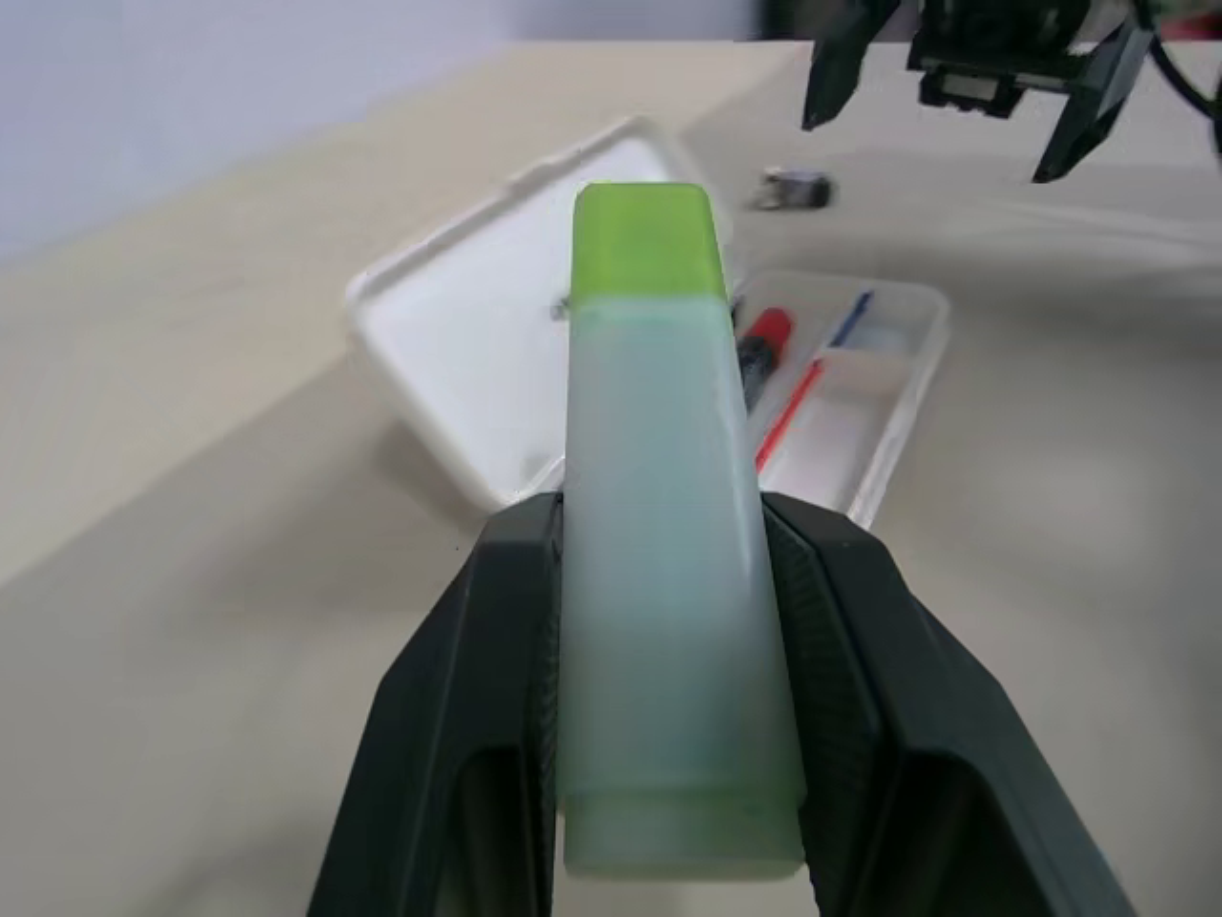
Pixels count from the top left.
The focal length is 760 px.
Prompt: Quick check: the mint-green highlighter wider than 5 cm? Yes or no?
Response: No

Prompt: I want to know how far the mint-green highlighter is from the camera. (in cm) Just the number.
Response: 8.4

